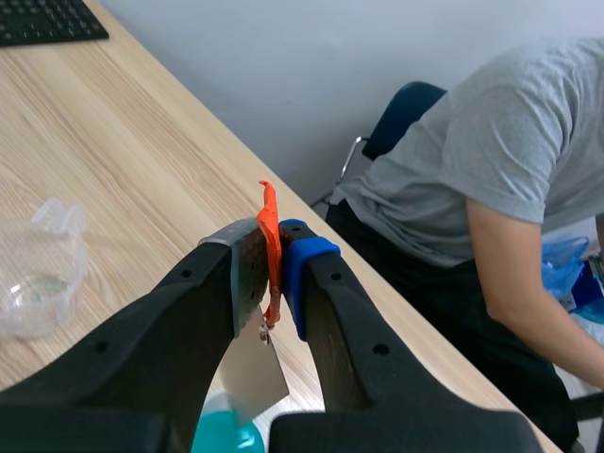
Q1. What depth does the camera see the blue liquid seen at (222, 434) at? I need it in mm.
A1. 353

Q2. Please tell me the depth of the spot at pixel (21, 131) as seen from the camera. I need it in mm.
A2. 488

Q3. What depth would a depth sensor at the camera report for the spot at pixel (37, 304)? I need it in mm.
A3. 374

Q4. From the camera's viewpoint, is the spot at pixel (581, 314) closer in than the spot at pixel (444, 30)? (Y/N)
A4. N

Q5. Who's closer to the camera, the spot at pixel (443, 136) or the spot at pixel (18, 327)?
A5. spot at pixel (18, 327)

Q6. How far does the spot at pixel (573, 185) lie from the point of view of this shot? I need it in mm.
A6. 636

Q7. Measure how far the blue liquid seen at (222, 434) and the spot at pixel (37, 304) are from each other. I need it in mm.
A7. 230

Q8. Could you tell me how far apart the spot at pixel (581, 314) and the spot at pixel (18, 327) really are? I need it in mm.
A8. 2484

